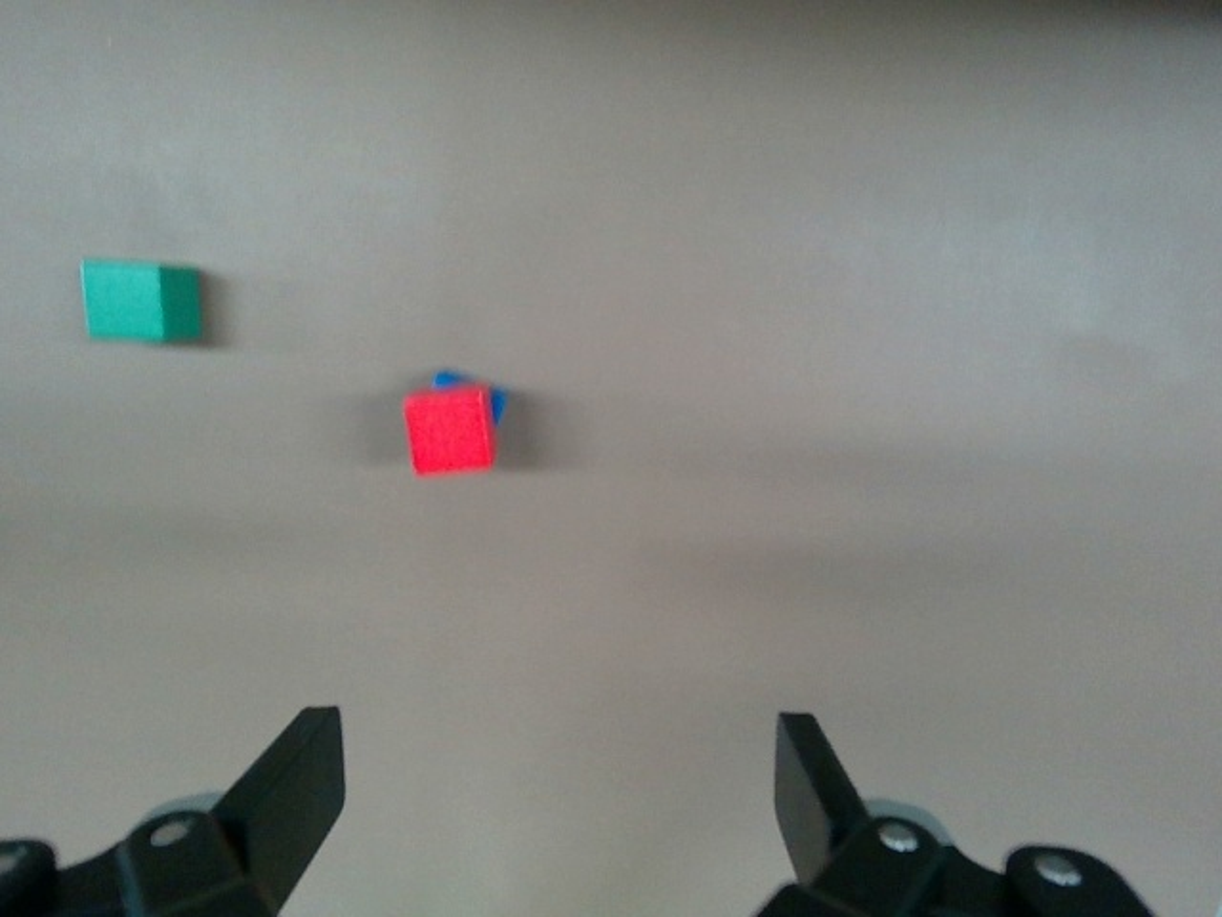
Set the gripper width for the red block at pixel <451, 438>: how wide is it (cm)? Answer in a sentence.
It's about 5.4 cm across.
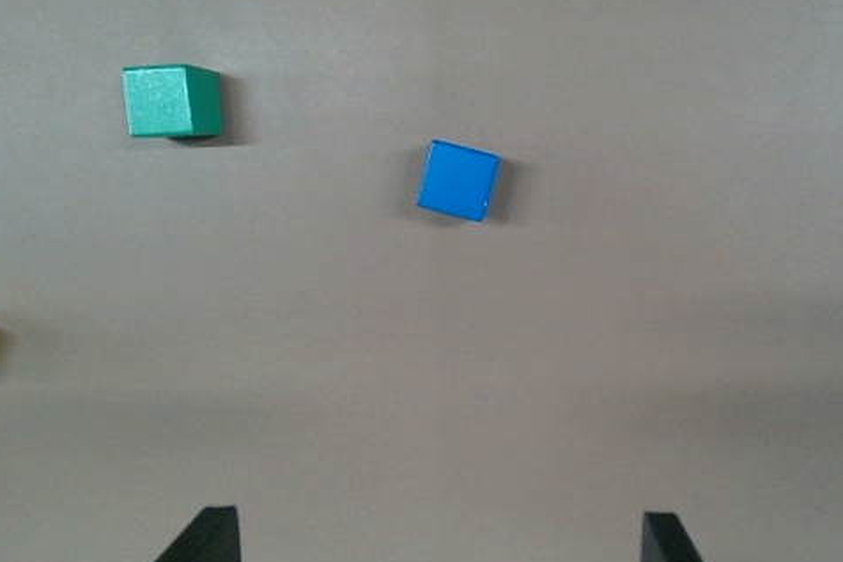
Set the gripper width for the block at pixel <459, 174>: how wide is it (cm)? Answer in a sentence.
It's about 4.9 cm across.
